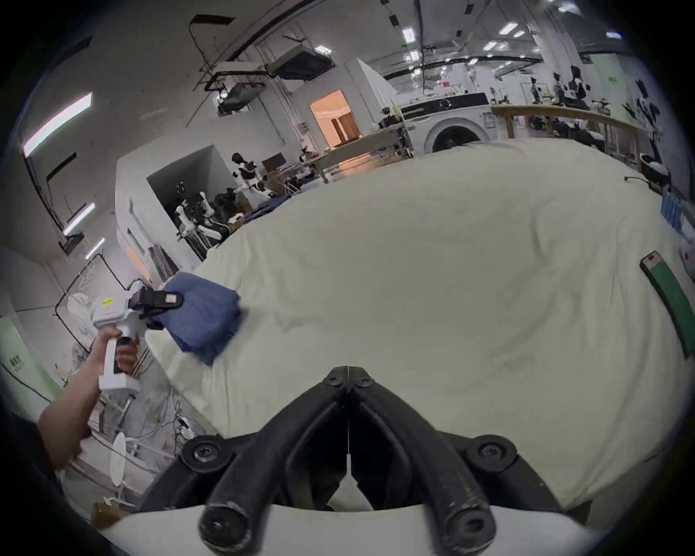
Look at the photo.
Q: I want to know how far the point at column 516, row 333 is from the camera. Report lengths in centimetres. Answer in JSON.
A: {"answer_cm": 14.0}
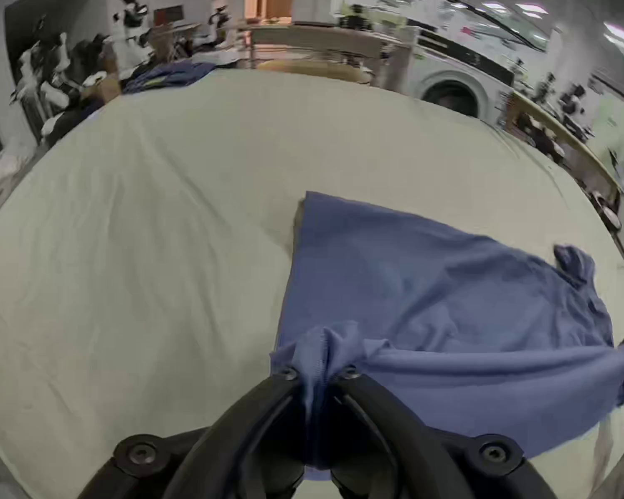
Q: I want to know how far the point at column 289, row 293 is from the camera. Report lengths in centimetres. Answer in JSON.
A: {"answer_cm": 19.9}
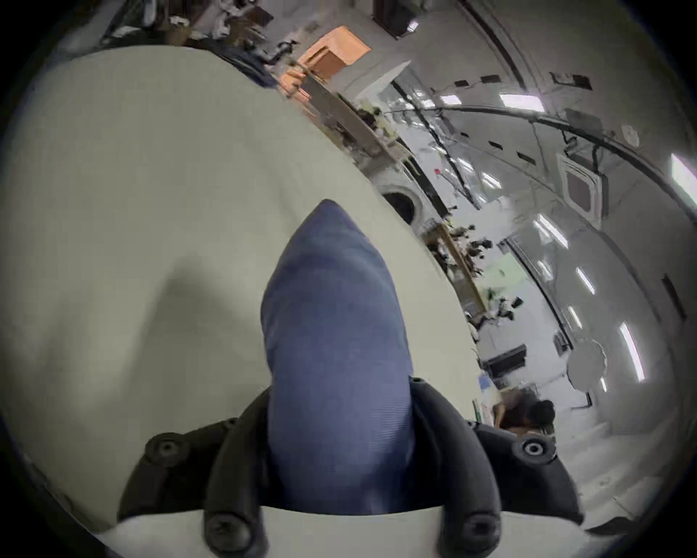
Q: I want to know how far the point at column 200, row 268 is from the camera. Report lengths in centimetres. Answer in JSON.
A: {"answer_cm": 13.8}
